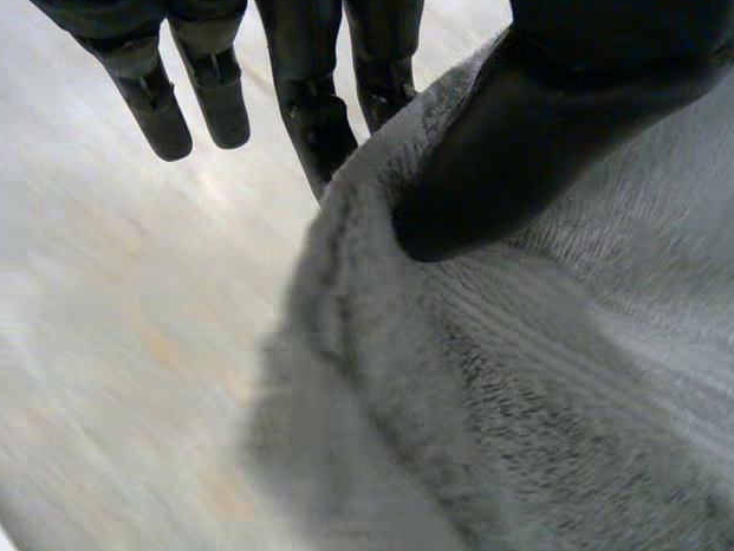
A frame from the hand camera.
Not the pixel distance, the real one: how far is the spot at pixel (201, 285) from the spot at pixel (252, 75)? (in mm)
335

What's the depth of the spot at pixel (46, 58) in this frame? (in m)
0.680

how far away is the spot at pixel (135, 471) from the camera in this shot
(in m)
0.502

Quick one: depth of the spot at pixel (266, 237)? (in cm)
60.1

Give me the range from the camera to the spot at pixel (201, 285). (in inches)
22.8

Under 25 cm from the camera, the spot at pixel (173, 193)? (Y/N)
N

